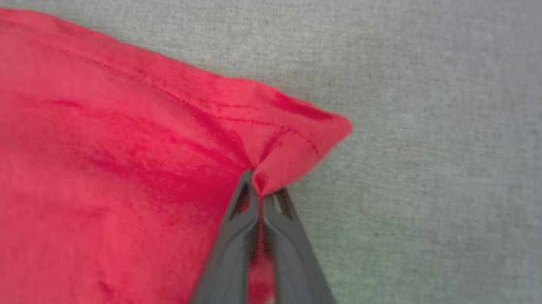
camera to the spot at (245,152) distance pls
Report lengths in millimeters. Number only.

130

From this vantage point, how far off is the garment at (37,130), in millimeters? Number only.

133

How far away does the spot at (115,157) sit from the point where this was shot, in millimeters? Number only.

133

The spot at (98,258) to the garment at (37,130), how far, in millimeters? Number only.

73

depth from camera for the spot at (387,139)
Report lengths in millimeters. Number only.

140

